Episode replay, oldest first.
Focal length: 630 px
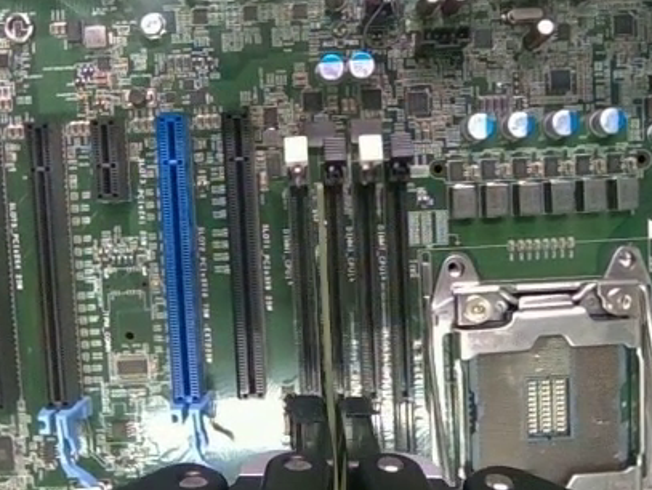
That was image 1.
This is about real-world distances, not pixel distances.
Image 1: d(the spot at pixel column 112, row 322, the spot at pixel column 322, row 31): 12 cm
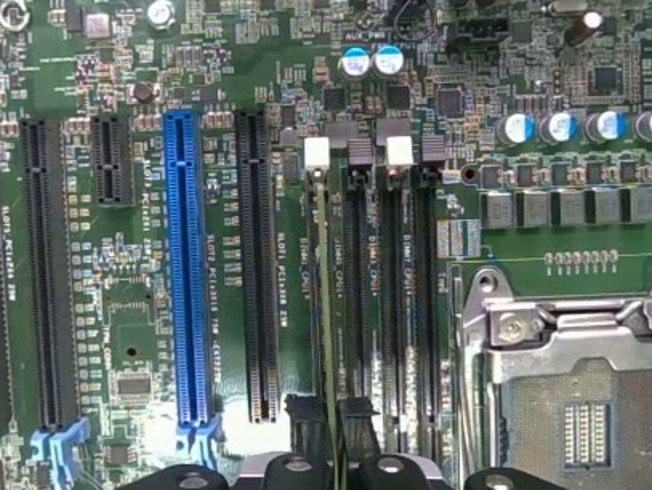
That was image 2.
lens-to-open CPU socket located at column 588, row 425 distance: 19 cm
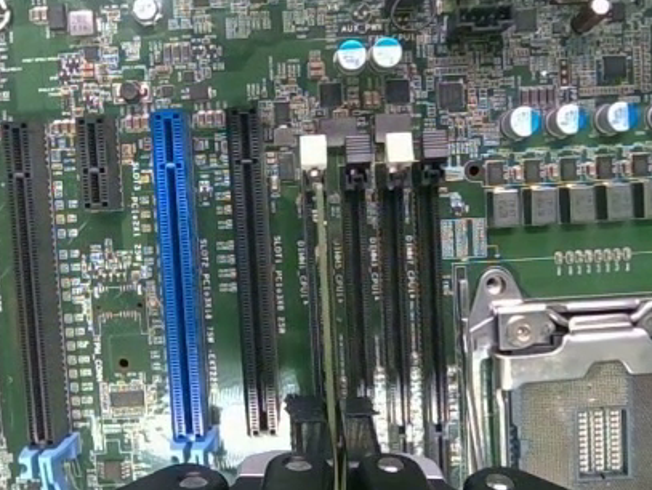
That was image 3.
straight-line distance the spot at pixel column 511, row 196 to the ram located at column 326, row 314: 6 cm
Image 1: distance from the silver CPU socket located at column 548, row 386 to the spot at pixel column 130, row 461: 14 cm
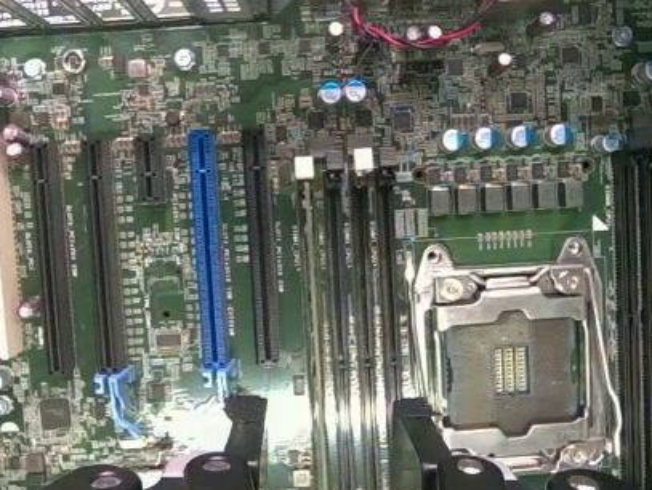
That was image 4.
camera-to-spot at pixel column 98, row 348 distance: 25 cm
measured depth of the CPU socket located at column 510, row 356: 25 cm
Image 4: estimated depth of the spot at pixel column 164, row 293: 25 cm
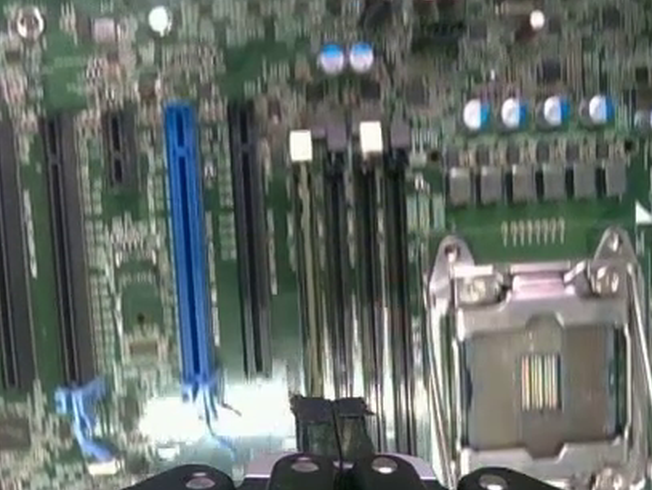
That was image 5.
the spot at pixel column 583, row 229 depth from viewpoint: 22 cm
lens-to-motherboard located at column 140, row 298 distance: 21 cm
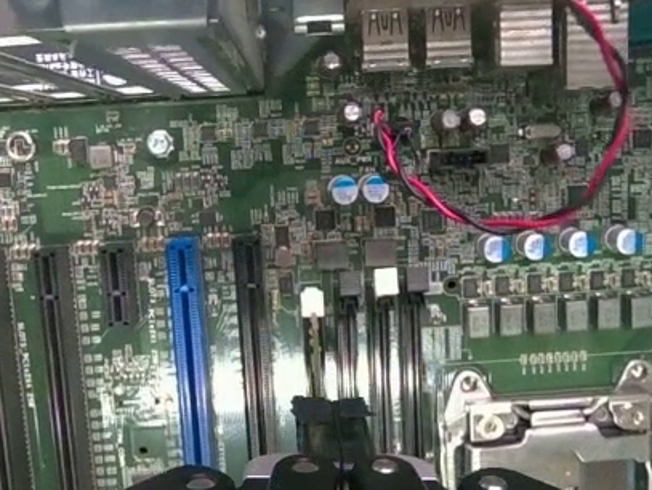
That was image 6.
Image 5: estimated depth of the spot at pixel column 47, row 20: 20 cm
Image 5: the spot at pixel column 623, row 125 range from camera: 21 cm
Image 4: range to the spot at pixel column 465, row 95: 25 cm
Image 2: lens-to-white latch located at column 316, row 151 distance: 17 cm
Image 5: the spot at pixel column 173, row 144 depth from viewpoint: 20 cm
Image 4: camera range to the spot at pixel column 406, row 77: 24 cm
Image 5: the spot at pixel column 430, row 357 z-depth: 22 cm
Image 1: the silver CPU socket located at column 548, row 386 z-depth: 21 cm
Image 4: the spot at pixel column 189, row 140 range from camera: 23 cm
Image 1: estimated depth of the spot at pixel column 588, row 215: 21 cm
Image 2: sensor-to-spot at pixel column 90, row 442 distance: 19 cm
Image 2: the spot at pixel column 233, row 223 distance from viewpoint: 18 cm
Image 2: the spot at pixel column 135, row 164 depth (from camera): 18 cm
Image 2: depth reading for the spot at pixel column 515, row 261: 19 cm
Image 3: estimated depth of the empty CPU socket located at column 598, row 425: 18 cm
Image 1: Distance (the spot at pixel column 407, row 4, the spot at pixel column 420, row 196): 6 cm
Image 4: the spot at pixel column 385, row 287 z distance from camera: 25 cm
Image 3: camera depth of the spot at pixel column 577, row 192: 17 cm
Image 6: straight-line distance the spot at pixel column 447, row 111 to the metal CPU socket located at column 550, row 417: 10 cm
